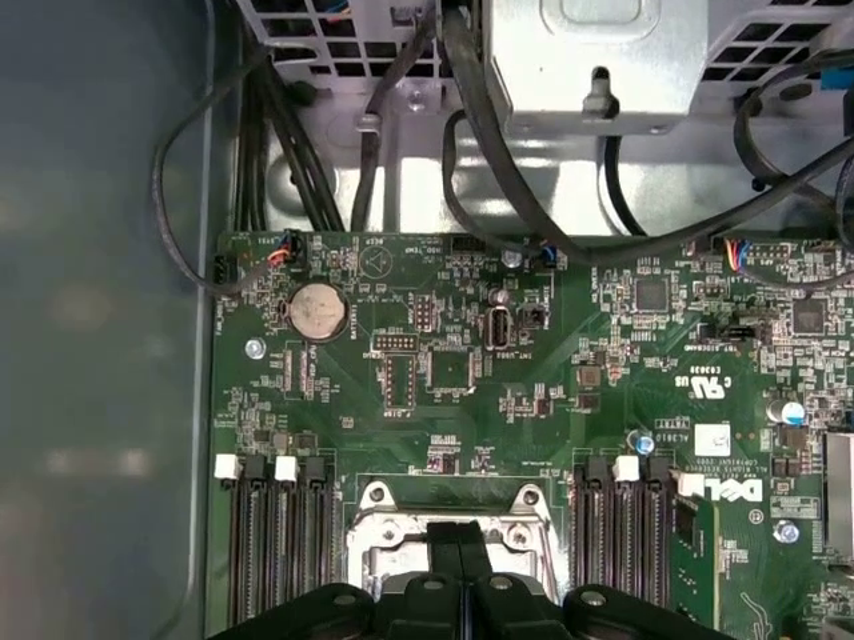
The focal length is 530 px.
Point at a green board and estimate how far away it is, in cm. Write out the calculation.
Pixel: (437, 406)
Edges: (213, 418), (820, 449)
Apparent size = √((820 − 213)² + (449 − 418)²) = 608 px
Physical size ≈ 22.4 cm
Distance = focal length × physical size ÷ apparent size = 530 × 22.4 ÷ 608 = 19.5 cm
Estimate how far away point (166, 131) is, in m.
0.17
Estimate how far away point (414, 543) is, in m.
0.18
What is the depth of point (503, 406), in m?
0.19
